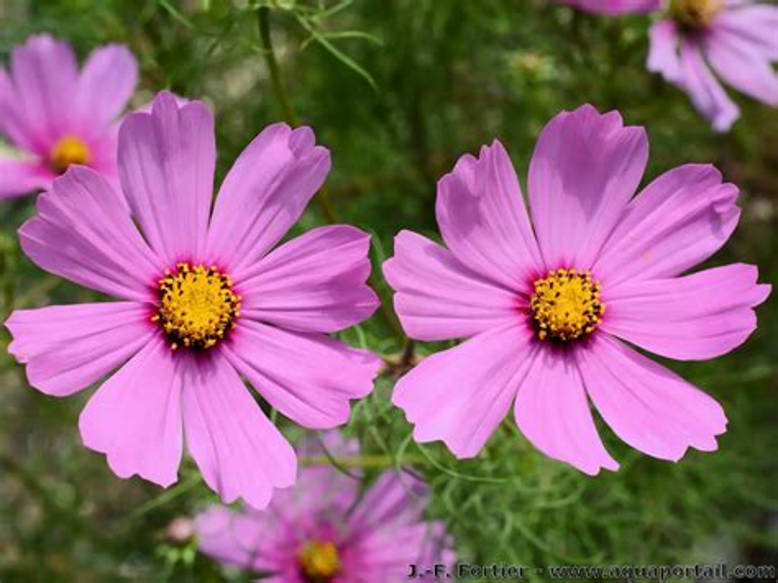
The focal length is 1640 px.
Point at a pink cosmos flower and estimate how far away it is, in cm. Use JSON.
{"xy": [197, 304], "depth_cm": 29.5}
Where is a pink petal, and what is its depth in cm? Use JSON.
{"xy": [169, 174], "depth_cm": 29.5}
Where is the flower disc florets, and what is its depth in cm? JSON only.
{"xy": [196, 306], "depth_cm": 29.4}
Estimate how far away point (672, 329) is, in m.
0.30
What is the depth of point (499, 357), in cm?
29.0
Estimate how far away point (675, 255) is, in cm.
30.2
